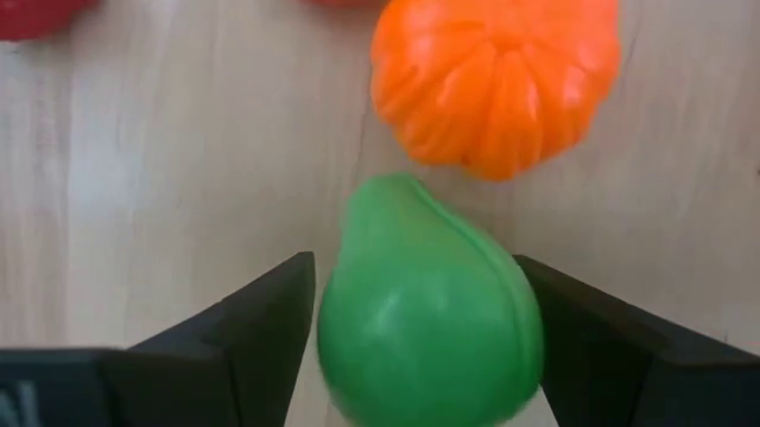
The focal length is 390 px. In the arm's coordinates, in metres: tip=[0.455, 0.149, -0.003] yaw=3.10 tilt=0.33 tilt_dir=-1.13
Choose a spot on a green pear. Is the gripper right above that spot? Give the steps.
Green pear: at (428, 313)
Where the gripper would land: (417, 278)
Offset right in the image ≈ 0.005 m
Offset up in the image ≈ 0.002 m
Image right, in the arm's axes = (cos(yaw), sin(yaw)) = (cos(3.10), sin(3.10)) = (-0.999, 0.042)
Image up, in the arm's axes = (-sin(yaw), cos(yaw)) = (-0.042, -0.999)
Move = offset right × image right + offset up × image up = 0.005 × (-0.999, 0.042) + 0.002 × (-0.042, -0.999) = (-0.005, -0.002) m
Target = tip + move = (0.455, 0.149) + (-0.005, -0.002) = (0.450, 0.147) m
Distance to move = √((-0.005)² + (-0.002)²) = 0.005 m
Lined up (within 0.02 m)? 0.005 < 0.02, so yes
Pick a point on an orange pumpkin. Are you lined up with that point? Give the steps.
Orange pumpkin: at (499, 76)
Where the gripper would land: (417, 278)
Offset right in the image ≈ 0.017 m
Offset up in the image ≈ 0.047 m
Image right, in the arm's axes = (cos(yaw), sin(yaw)) = (cos(3.10), sin(3.10)) = (-0.999, 0.042)
Image up, in the arm's axes = (-sin(yaw), cos(yaw)) = (-0.042, -0.999)
Move = offset right × image right + offset up × image up = 0.017 × (-0.999, 0.042) + 0.047 × (-0.042, -0.999) = (-0.019, -0.046) m
Target = tip + move = (0.455, 0.149) + (-0.019, -0.046) = (0.436, 0.103) m
Distance to move = √((-0.019)² + (-0.046)²) = 0.050 m
Lined up (within 0.02 m)? 0.050 ≥ 0.02, so no
